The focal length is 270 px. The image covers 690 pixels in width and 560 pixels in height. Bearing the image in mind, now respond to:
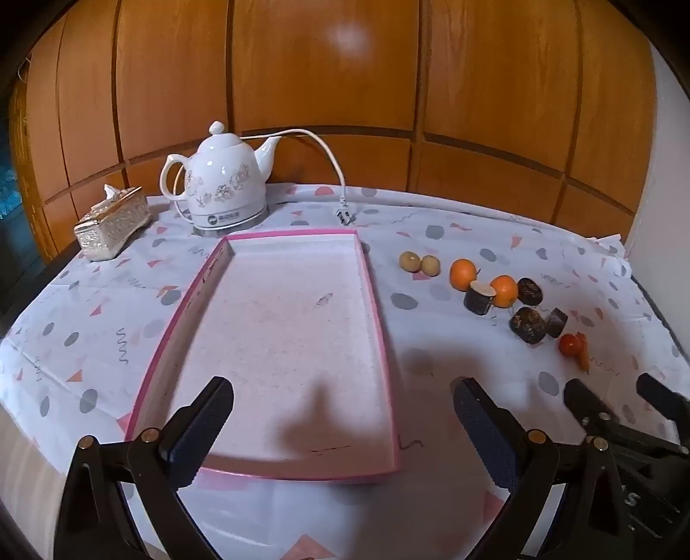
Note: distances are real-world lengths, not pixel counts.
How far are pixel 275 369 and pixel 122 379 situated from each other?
0.168 meters

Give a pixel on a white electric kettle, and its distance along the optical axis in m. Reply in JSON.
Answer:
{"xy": [227, 190], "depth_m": 0.372}

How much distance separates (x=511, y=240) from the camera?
0.398 metres

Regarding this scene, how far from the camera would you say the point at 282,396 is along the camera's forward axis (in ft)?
0.635

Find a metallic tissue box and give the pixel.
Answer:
(112, 224)

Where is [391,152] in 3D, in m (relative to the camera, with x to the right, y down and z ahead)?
(0.098, -0.294, 0.464)

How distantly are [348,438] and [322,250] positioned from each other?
0.251 meters

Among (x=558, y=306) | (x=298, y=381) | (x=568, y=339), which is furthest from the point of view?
(x=558, y=306)

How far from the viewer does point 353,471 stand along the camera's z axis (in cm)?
15.0

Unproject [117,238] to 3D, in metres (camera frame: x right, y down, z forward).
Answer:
(-0.461, -0.125, 0.389)

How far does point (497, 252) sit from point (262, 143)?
50.1 cm

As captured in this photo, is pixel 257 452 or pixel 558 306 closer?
pixel 257 452

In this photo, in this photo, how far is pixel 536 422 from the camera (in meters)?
0.168

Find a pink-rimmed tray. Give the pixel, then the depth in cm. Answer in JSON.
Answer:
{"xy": [375, 328], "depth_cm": 21.6}

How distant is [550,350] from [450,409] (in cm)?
16.6

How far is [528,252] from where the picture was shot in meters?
0.400

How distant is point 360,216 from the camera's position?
47.3 centimetres

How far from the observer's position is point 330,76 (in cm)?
36.8

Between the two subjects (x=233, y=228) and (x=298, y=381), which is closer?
(x=298, y=381)

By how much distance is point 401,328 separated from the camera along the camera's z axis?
255 millimetres
